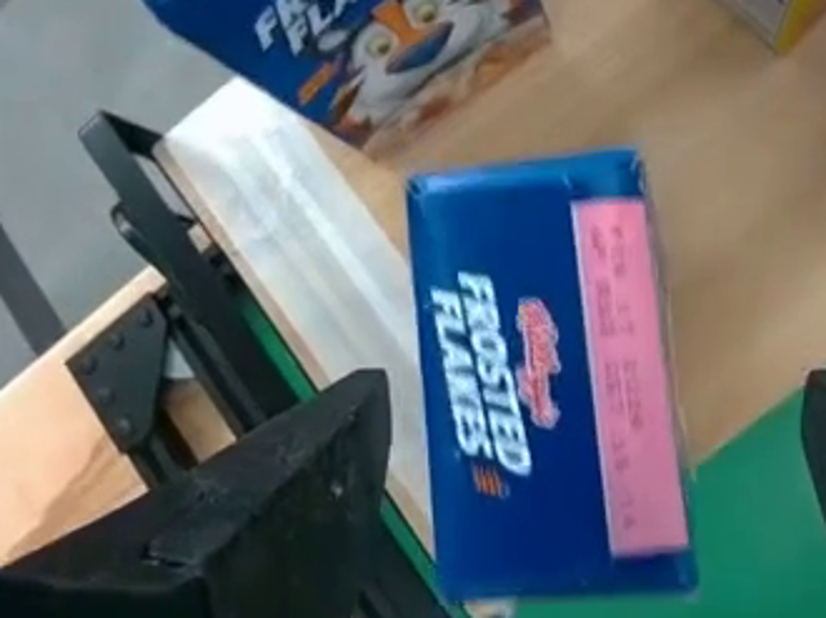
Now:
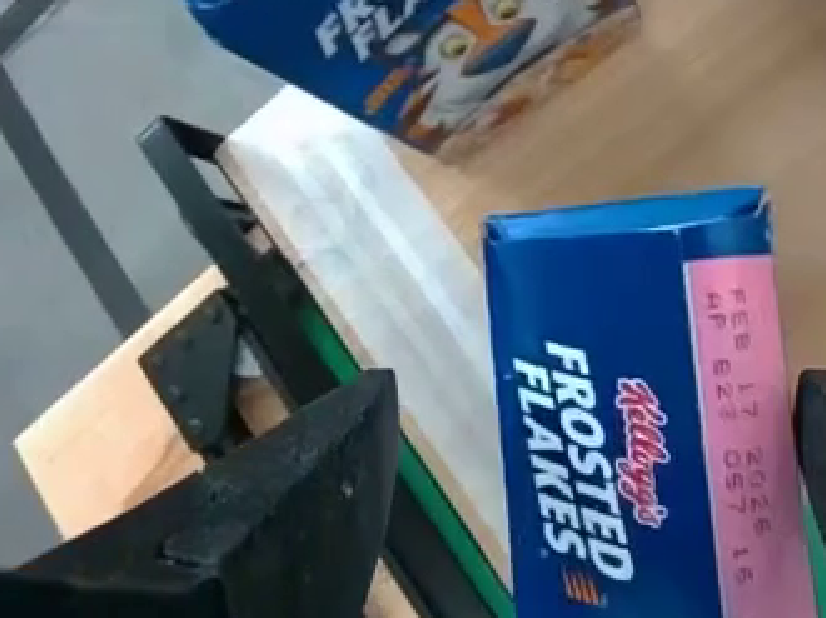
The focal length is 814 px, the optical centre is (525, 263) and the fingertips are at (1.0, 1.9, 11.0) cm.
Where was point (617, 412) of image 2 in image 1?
[518, 330]
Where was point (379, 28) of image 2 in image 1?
[311, 24]
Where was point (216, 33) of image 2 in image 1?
[166, 20]
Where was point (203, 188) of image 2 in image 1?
[144, 182]
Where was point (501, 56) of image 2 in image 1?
[422, 56]
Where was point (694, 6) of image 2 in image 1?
[598, 21]
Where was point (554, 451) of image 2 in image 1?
[465, 367]
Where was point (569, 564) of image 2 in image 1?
[478, 463]
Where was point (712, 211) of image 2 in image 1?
[595, 165]
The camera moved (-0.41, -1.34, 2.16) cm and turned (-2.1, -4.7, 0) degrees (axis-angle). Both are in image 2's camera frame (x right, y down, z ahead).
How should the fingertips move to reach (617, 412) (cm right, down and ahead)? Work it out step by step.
In image 1: (518, 330)
Lens distortion: small
Without the rotation = (518, 330) rotated by (2.1, 4.7, 0) degrees = (585, 300)
Disparity in y = 300 - 412 = -112 px
Pixels from centre = 300 - 263 = 37 px
Depth = (focal length · move down - pixels from centre · move ahead) / disparity = (814 · (-1.34) - 37 · 2.16) / (-112) = (-1090.76 - 79.92) / (-112) = -1170.68 / (-112) = 10.5 cm
Right of the camera = (x - centre x) · depth / focal length = (617 - 525) · 10.5 / 814 = 1.2 cm
Down from the camera = (y - centre y) · depth / focal length = (412 - 263) · 10.5 / 814 = 1.9 cm
From the fingertips = (right, down, depth) - fingertips = (1.2, 1.9, 10.5) - (1.0, 1.9, 11.0) = (0.2, 0.0, -0.5) cm
Between the fingers? yes
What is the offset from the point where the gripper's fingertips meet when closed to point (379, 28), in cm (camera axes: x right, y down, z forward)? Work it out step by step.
In image 1: (311, 24)
Lens distortion: small
Without the rotation = (311, 24) rotated by (2.1, 4.7, 0) degrees = (379, -4)
Disparity in y = -4 - 28 = -32 px
Pixels from centre = -4 - 263 = -267 px
Depth = (focal length · move down - pixels from centre · move ahead) / disparity = (814 · (-1.34) - (-267) · 2.16) / (-32) = (-1090.76 - (-576.72)) / (-32) = -514.04 / (-32) = 16.1 cm
Right of the camera = (x - centre x) · depth / focal length = (379 - 525) · 16.1 / 814 = -2.9 cm
Down from the camera = (y - centre y) · depth / focal length = (28 - 263) · 16.1 / 814 = -4.6 cm
From the fingertips = (right, down, depth) - fingertips = (-2.9, -4.6, 16.1) - (1.0, 1.9, 11.0) = (-3.9, -6.5, 5.1) cm
Between the fingers? no
